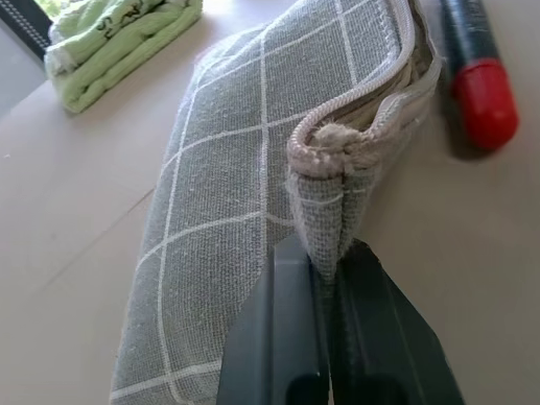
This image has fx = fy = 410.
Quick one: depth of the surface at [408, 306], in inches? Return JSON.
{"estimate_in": 2.6}
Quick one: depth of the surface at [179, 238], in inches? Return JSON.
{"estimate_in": 5.9}
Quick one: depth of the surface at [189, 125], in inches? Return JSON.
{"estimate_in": 7.5}
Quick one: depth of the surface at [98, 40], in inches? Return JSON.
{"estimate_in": 15.2}
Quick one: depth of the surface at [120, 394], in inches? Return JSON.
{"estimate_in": 5.2}
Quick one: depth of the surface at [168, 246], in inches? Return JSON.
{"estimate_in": 5.9}
